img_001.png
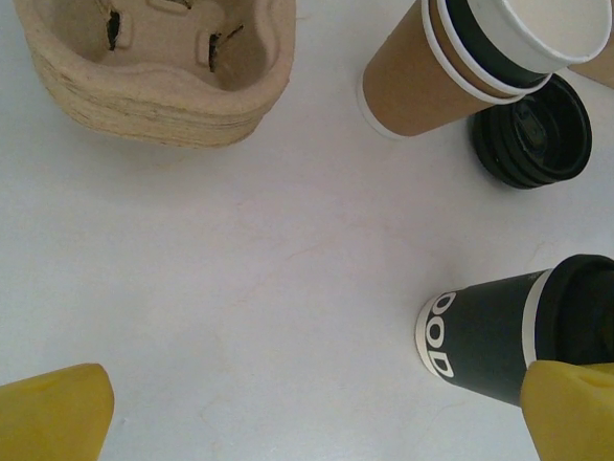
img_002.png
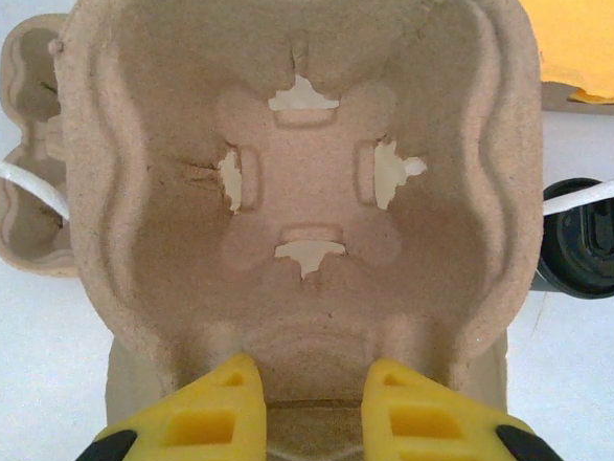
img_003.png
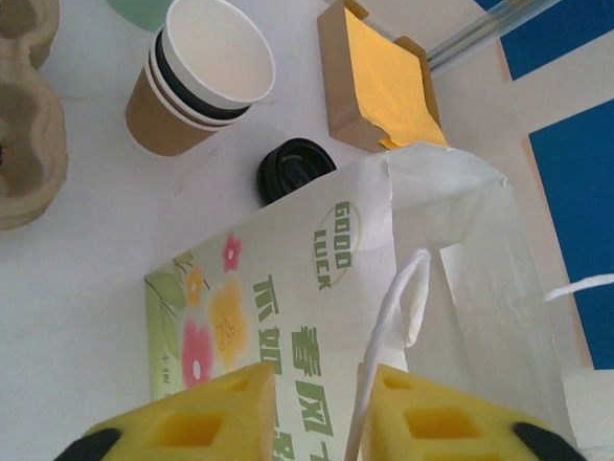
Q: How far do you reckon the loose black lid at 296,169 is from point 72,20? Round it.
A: About 25 cm
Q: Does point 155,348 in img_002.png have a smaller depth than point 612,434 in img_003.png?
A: Yes
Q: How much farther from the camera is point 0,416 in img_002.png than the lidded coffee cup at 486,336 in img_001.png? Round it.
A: 13 cm
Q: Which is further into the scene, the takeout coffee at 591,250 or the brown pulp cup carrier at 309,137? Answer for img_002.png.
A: The takeout coffee
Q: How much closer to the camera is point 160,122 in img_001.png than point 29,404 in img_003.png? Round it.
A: 11 cm
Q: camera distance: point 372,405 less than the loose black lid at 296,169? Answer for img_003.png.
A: Yes
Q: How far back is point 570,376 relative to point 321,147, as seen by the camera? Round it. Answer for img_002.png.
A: About 26 cm
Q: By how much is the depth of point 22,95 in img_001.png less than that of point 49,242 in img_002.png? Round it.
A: 12 cm
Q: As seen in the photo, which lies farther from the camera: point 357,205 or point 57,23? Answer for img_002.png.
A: Point 57,23
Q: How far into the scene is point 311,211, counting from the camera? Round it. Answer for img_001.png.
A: About 27 cm
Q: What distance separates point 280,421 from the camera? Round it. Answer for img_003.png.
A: About 18 cm
